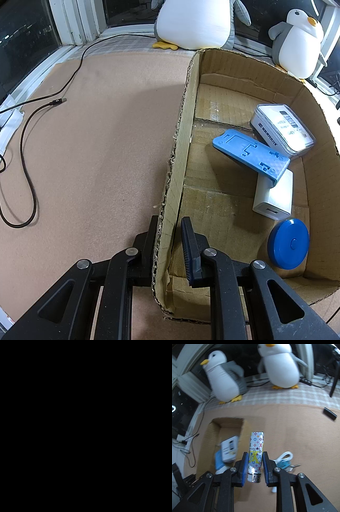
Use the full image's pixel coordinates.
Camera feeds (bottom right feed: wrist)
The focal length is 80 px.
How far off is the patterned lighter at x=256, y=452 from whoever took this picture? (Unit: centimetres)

11.2 centimetres

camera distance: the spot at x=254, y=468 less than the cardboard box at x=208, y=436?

yes

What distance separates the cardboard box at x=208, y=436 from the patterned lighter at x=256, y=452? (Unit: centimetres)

23.9 centimetres

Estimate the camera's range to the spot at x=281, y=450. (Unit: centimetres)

19.5 centimetres

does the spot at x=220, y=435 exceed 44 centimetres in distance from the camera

no

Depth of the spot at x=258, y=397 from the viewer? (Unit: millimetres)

310 millimetres

